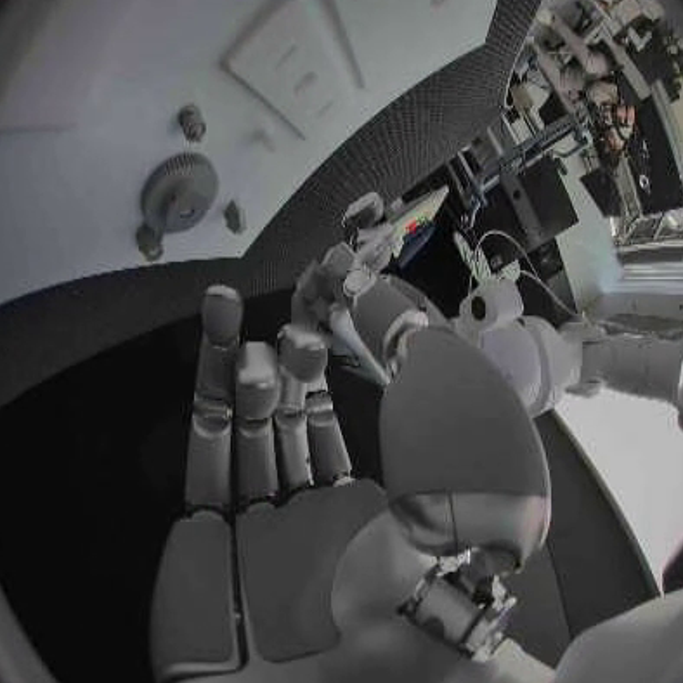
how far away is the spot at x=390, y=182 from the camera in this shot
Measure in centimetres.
42.7 cm

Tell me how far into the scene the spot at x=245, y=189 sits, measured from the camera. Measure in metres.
0.198 m

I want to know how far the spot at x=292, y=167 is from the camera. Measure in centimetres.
21.5 cm

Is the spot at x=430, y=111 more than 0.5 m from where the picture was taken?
No

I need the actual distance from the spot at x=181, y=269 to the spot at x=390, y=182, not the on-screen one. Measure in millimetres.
394 mm

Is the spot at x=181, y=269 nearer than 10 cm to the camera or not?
No

